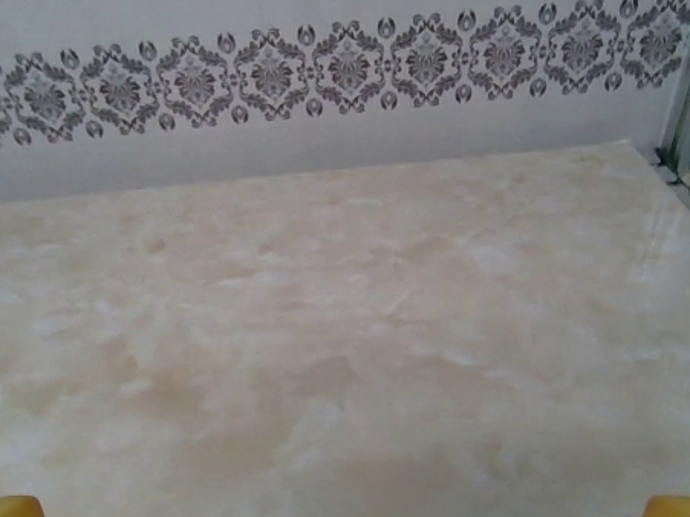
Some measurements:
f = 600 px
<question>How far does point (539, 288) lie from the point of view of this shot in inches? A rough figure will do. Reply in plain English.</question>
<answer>Looks like 14 inches.</answer>
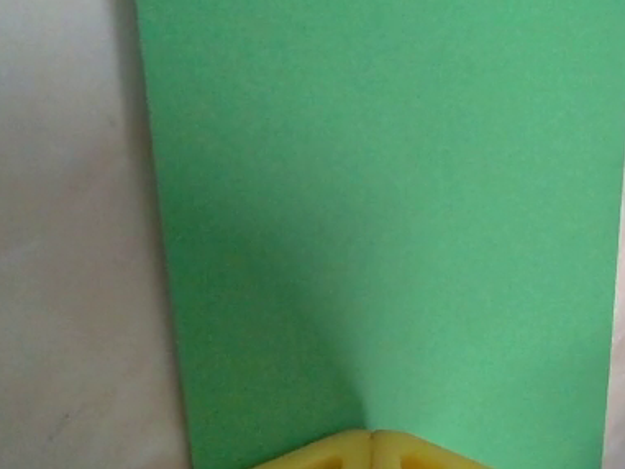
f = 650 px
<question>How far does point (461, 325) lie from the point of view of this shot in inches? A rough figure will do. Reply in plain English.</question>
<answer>Looks like 4 inches.</answer>
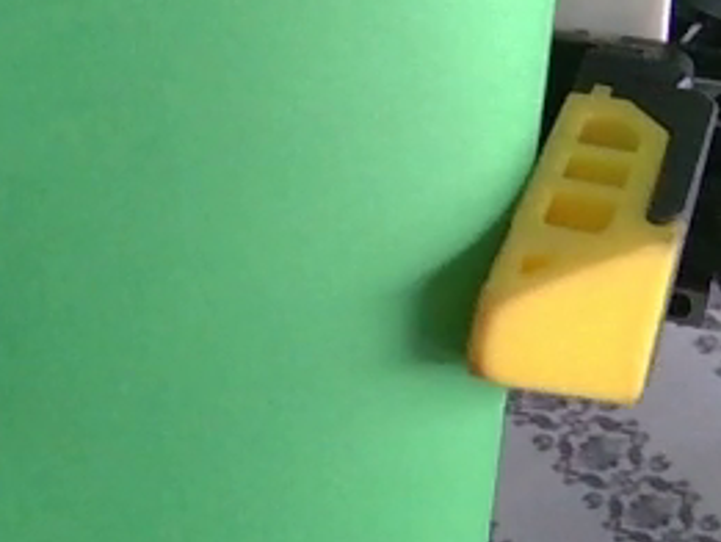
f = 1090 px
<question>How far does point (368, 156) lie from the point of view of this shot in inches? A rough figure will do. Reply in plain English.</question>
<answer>Looks like 6 inches.</answer>
